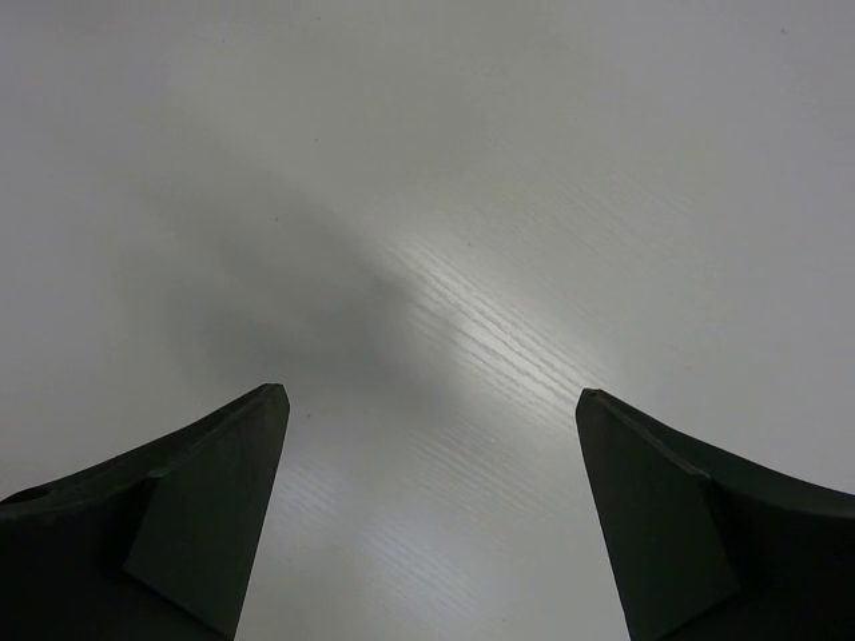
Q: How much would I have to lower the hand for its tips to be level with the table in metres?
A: 0.158 m
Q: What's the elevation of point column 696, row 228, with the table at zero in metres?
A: 0.000 m
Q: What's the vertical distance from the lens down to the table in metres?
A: 0.305 m
